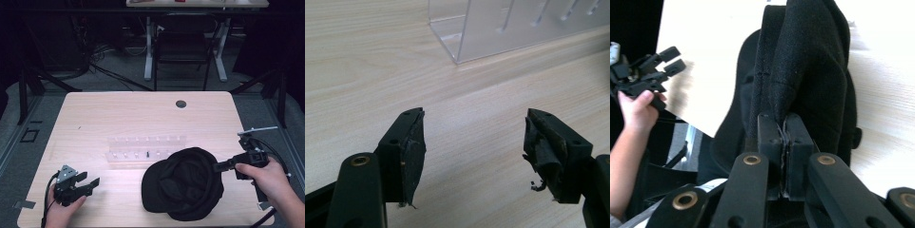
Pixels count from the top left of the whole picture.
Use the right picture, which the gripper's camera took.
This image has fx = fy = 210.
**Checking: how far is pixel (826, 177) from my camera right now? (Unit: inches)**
Somewhere near 2.5 inches.

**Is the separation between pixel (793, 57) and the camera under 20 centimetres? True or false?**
True.

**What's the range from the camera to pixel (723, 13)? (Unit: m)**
Depth: 0.402 metres.

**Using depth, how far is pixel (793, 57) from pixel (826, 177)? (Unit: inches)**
Roughly 2.5 inches.

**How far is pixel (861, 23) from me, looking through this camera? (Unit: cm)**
It's about 24.3 centimetres away.

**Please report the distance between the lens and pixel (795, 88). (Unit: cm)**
Pixel (795, 88) sits about 10.7 centimetres away.

